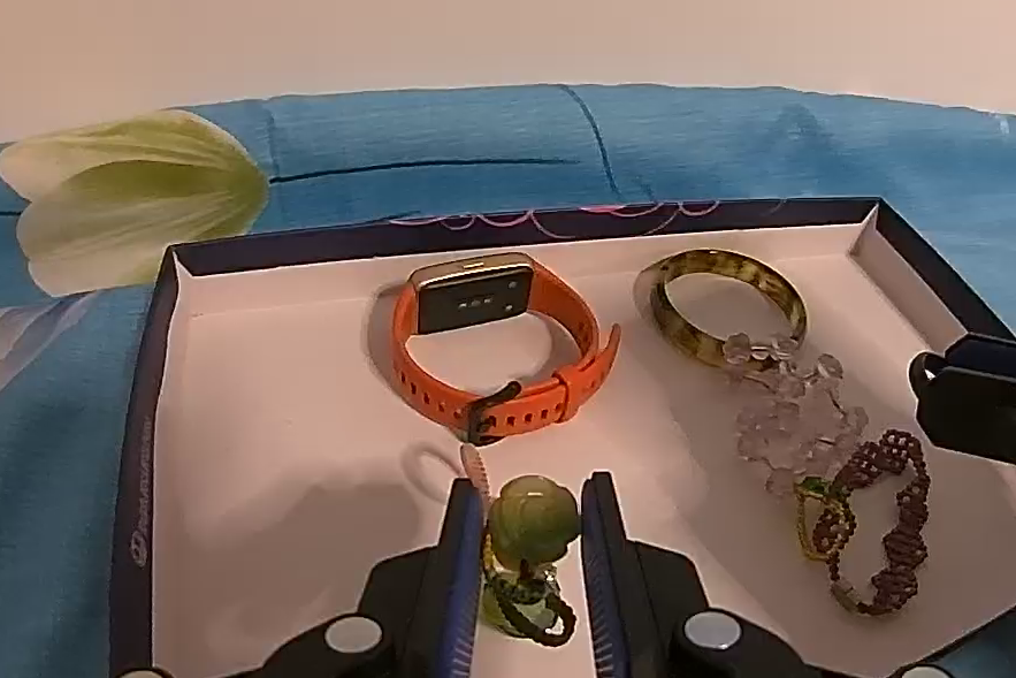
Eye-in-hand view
The orange watch at pixel x=459, y=295 measures 2.6 inches across.
The orange watch at pixel x=459, y=295 appears at a camera distance of 9.1 inches.
